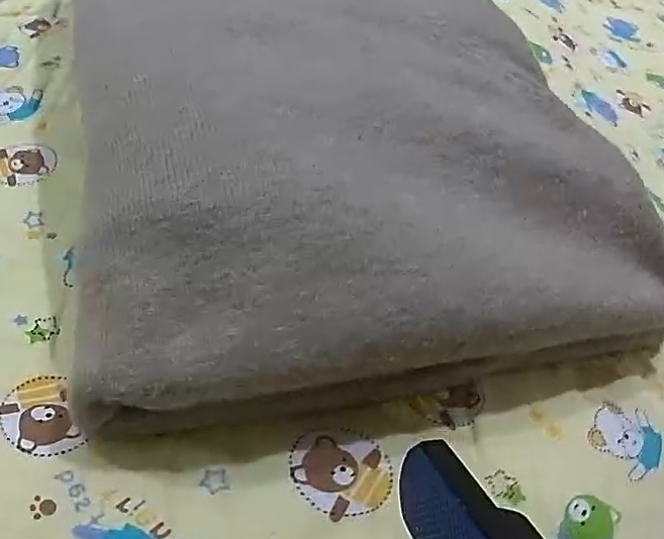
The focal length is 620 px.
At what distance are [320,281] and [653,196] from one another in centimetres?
27.7

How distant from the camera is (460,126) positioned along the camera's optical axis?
23.2 centimetres

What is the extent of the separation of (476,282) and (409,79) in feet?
0.316

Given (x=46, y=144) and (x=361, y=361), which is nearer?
(x=361, y=361)

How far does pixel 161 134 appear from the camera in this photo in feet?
0.611

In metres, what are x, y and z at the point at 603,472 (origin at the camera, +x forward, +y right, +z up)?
(0.200, 0.100, -0.069)

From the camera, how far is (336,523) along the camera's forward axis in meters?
0.171

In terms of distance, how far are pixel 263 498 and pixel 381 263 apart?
0.075 metres

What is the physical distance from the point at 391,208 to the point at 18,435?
134 millimetres

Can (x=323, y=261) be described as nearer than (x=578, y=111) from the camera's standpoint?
Yes

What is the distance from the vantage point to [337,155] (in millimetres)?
200

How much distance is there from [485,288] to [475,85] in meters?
0.108

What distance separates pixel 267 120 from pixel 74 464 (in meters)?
0.124

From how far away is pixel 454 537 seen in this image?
9.7cm

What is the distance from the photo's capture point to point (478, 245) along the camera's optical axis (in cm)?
19.9

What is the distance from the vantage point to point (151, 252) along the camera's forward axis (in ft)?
0.558

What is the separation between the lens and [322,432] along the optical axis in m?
0.191

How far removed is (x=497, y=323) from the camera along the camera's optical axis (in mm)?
188

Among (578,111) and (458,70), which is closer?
(458,70)

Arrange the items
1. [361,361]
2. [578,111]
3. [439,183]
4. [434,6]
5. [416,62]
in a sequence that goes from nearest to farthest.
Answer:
1. [361,361]
2. [439,183]
3. [416,62]
4. [434,6]
5. [578,111]

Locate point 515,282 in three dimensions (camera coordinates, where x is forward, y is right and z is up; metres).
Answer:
(0.196, 0.060, -0.004)

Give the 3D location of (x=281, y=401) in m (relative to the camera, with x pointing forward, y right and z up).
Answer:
(0.185, -0.014, -0.039)

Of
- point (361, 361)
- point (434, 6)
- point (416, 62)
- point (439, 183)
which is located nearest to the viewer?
point (361, 361)
